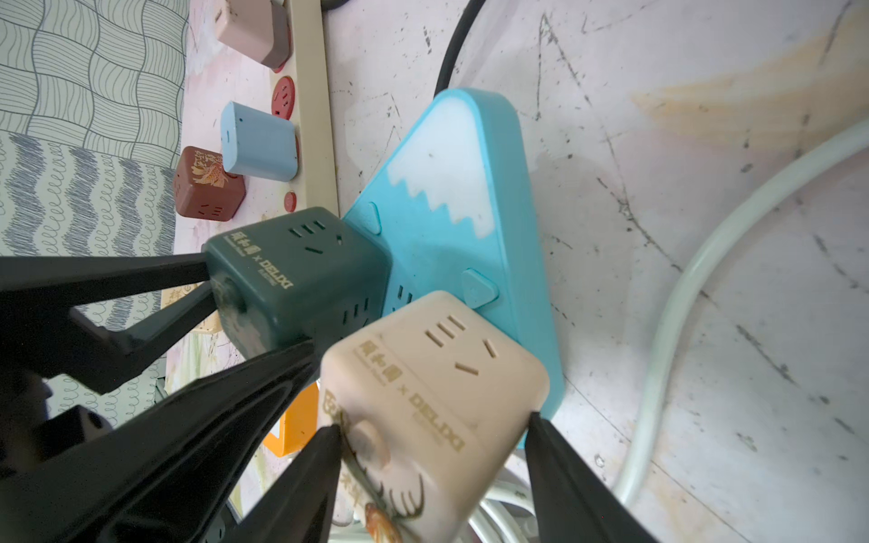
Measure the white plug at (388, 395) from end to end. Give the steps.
Actual span ≈ 5.5 cm
Endpoints: (325, 354), (500, 467)
Apparent span = √((500 - 325)² + (467 - 354)²) = 208 px
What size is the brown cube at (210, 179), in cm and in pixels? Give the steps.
Actual span ≈ 7.5 cm
Endpoints: (202, 218), (217, 153)
Apparent span = √((217 - 202)² + (218 - 153)²) = 67 px
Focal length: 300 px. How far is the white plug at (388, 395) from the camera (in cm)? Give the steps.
Depth = focal length · actual span / apparent span = 300 · 5.5 / 208 = 7.9 cm
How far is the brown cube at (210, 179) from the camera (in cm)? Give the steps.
Depth = focal length · actual span / apparent span = 300 · 7.5 / 67 = 33.6 cm
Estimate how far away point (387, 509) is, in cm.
8.3
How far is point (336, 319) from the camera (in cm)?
13.0
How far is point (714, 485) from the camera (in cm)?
11.1
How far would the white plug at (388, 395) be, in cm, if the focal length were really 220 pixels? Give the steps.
Depth = focal length · actual span / apparent span = 220 · 5.5 / 208 = 5.8 cm
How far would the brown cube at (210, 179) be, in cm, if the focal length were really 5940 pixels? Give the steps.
Depth = focal length · actual span / apparent span = 5940 · 7.5 / 67 = 664.9 cm
